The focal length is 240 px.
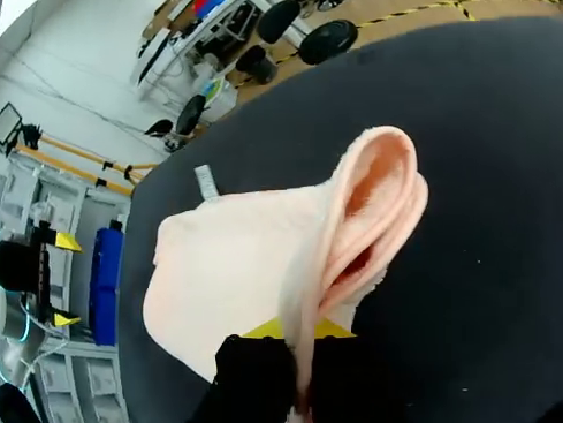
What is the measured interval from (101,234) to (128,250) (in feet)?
3.785

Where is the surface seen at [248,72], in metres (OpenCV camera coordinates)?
(-0.252, -0.987, 1.507)

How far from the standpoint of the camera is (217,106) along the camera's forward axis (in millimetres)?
1729

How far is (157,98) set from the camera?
6.238ft

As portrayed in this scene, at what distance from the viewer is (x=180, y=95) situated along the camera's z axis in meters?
2.025

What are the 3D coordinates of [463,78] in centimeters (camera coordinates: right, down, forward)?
(14.8, -11.7, 13.8)

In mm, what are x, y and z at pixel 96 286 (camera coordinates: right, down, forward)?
(-1260, 462, 1218)

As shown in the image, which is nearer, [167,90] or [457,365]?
[457,365]

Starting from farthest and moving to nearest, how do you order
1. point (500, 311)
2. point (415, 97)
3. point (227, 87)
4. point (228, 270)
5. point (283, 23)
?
point (227, 87) > point (283, 23) > point (228, 270) > point (415, 97) > point (500, 311)

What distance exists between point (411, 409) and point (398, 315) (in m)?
0.071

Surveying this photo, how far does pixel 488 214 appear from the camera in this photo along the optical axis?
11.1cm

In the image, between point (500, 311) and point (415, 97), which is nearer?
point (500, 311)

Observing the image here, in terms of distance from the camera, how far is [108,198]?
1499mm

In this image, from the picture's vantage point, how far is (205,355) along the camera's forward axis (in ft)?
0.714

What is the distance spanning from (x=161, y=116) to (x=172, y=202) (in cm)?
209.2

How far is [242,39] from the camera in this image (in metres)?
2.218

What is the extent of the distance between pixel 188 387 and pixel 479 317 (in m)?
0.349

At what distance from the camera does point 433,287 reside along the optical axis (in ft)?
0.406

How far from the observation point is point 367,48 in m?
0.214

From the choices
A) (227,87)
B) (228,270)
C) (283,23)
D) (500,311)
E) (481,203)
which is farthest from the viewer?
(227,87)

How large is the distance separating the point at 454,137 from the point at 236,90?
6.577 ft

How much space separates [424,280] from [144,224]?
522mm

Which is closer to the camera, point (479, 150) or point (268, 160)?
point (479, 150)
